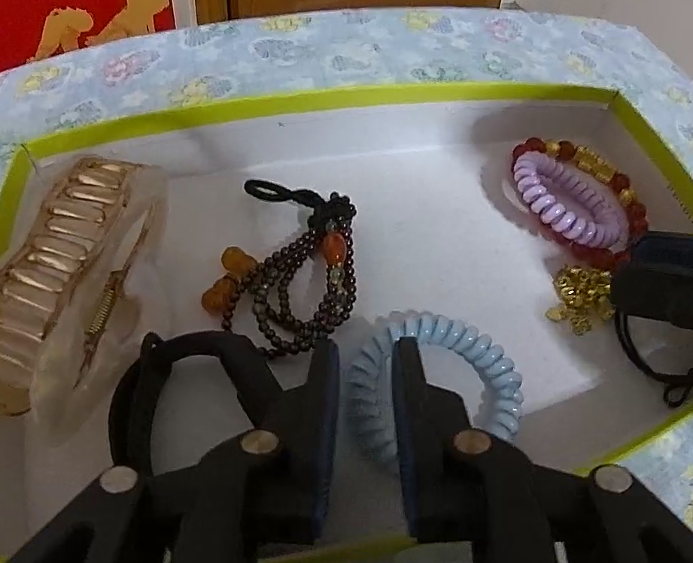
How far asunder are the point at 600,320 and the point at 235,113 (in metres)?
0.16

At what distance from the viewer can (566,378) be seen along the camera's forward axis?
0.14m

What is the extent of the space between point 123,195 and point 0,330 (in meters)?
0.05

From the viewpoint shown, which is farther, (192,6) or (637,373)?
(192,6)

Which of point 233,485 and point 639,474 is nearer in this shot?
point 233,485

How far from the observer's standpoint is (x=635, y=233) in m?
0.17

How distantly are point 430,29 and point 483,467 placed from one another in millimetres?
273

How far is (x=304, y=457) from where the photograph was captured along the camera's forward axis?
0.264 feet

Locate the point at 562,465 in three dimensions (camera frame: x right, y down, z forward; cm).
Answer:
(6.8, 6.1, 12.9)

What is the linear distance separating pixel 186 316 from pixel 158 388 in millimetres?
30

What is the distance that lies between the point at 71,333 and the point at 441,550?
0.11 meters

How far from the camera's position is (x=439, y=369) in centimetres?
14.4

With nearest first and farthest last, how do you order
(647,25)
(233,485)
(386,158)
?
1. (233,485)
2. (386,158)
3. (647,25)

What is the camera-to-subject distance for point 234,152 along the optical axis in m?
0.18

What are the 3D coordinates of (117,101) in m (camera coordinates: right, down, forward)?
(-0.121, -0.090, 0.206)

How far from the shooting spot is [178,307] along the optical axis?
5.88 inches

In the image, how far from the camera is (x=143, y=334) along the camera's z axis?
13.0 cm

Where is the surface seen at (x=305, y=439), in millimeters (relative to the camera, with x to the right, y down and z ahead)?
(-8, 30, 85)

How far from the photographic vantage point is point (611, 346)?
151mm

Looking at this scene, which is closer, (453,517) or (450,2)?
(453,517)

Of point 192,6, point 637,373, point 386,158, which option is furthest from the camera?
point 192,6

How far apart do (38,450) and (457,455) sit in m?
0.12

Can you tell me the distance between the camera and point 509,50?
0.852 feet
